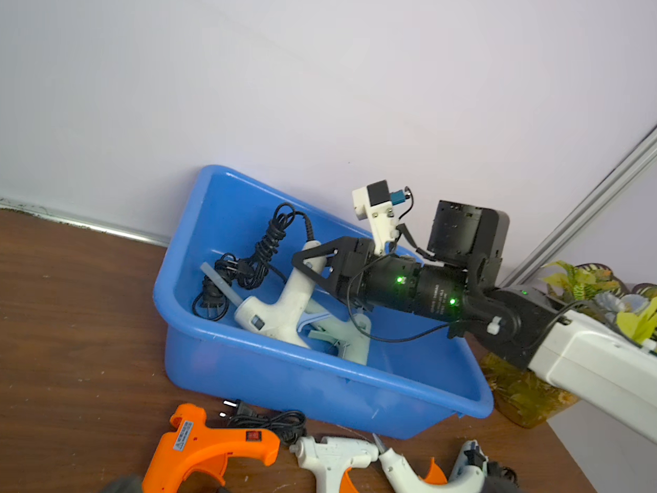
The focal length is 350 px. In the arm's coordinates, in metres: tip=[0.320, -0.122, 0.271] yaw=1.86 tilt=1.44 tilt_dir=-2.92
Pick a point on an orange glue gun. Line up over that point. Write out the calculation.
Orange glue gun: pixel (196, 449)
Going straight down, the gripper lands: below the image
Error right in the image ≈ 0.004 m
Error up in the image ≈ 0.131 m
Image right, in the arm's axes = (cos(yaw), sin(yaw)) = (cos(1.86), sin(1.86)) = (-0.285, 0.958)
Image up, in the arm's axes = (-sin(yaw), cos(yaw)) = (-0.958, -0.285)
Move = error right × image right + error up × image up = 0.004 × (-0.285, 0.958) + 0.131 × (-0.958, -0.285) = (-0.127, -0.034) m
Goal = tip + move = (0.320, -0.122) + (-0.127, -0.034) = (0.193, -0.156) m
Distance to move = √((-0.127)² + (-0.034)²) = 0.131 m
Already lined up (within 0.02 m)? 0.131 ≥ 0.02, so no
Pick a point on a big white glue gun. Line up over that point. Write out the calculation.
Big white glue gun: pixel (328, 458)
Going straight down, the gripper lands: below the image
Error right in the image ≈ 0.145 m
Error up in the image ≈ 0.162 m
Image right, in the arm's axes = (cos(yaw), sin(yaw)) = (cos(1.86), sin(1.86)) = (-0.285, 0.958)
Image up, in the arm's axes = (-sin(yaw), cos(yaw)) = (-0.958, -0.285)
Move = error right × image right + error up × image up = 0.145 × (-0.285, 0.958) + 0.162 × (-0.958, -0.285) = (-0.197, 0.093) m
Goal = tip + move = (0.320, -0.122) + (-0.197, 0.093) = (0.123, -0.029) m
Distance to move = √((-0.197)² + 0.093²) = 0.218 m
Already lined up (within 0.02 m)? 0.218 ≥ 0.02, so no
